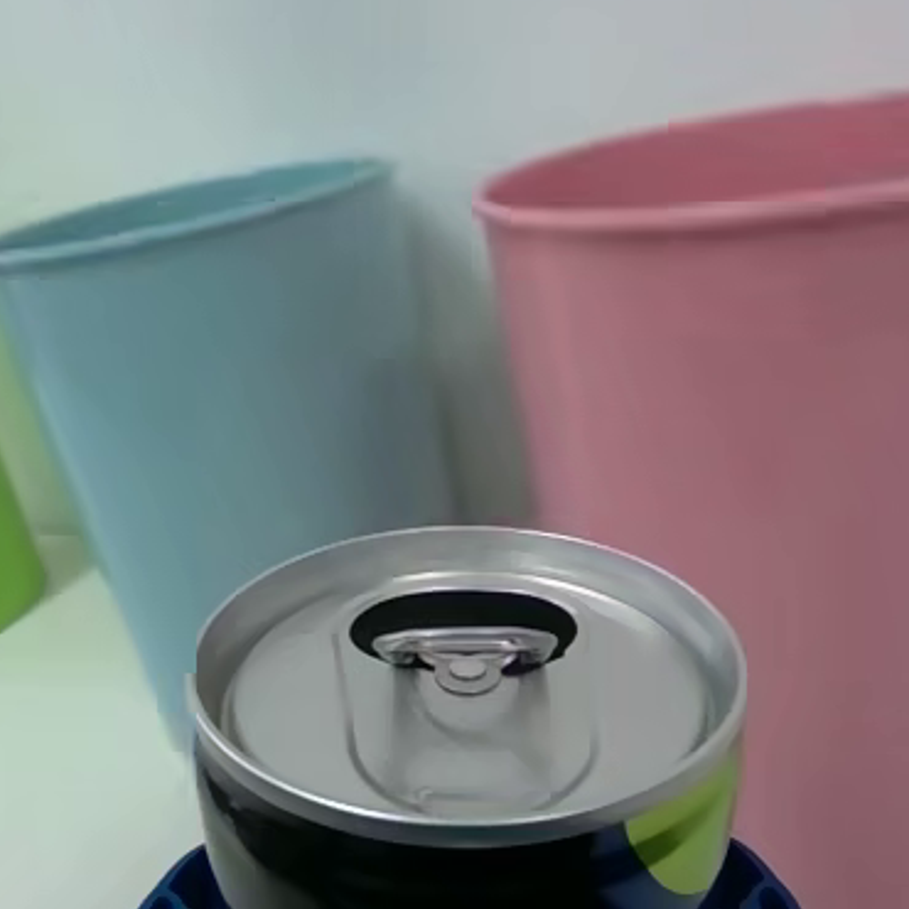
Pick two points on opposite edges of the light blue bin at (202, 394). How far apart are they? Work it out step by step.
Real size ~ 14.4 cm
Edge pixels: (74, 496), (417, 349)
Apparent size = sqrt((417 - 74)**2 + (496 - 349)**2) = 373 px
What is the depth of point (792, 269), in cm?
18.0
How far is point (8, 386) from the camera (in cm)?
62.8
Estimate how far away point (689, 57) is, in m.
0.344
